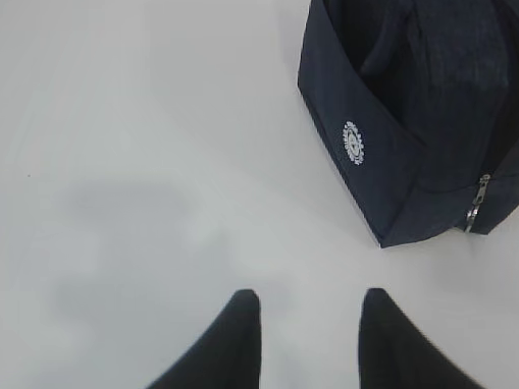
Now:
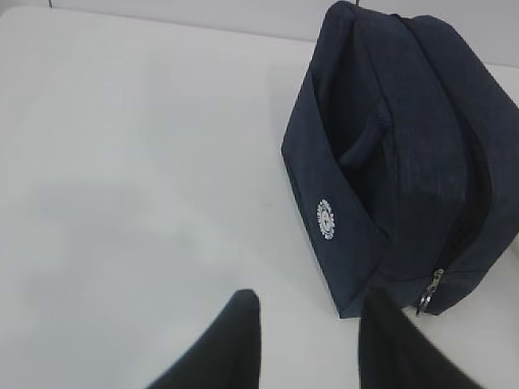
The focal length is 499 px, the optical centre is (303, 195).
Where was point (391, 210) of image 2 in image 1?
[423, 109]
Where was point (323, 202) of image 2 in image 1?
[348, 124]
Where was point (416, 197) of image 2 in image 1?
[451, 88]
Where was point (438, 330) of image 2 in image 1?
[489, 250]
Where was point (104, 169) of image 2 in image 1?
[116, 125]
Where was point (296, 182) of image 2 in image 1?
[317, 114]
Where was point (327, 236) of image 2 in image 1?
[357, 161]
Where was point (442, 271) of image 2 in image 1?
[488, 177]
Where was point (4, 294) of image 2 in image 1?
[29, 257]
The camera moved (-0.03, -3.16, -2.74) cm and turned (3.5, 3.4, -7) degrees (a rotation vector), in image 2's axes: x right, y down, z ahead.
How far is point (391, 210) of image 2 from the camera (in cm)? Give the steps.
In image 1: (423, 109)
Lens distortion: small
With the camera's turn undone = (423, 109) rotated by (-3.5, -3.4, 7) degrees = (399, 154)
Shift in y = 154 - 210 = -56 px
Pixels from centre = 154 - 195 = -41 px
Depth = (focal length * move down - pixels from centre * move ahead) / shift = (499 * (-3.16) - (-41) * (-2.74)) / (-56) = (-1576.84 - 112.34) / (-56) = -1689.18 / (-56) = 30.2 cm
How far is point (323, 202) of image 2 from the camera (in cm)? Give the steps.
In image 1: (348, 124)
Lens distortion: small
With the camera's turn undone = (348, 124) rotated by (-3.5, -3.4, 7) degrees = (325, 159)
Shift in y = 159 - 202 = -43 px
Pixels from centre = 159 - 195 = -36 px
Depth = (focal length * move down - pixels from centre * move ahead) / shift = (499 * (-3.16) - (-36) * (-2.74)) / (-43) = (-1576.84 - 98.64) / (-43) = -1675.48 / (-43) = 39.0 cm
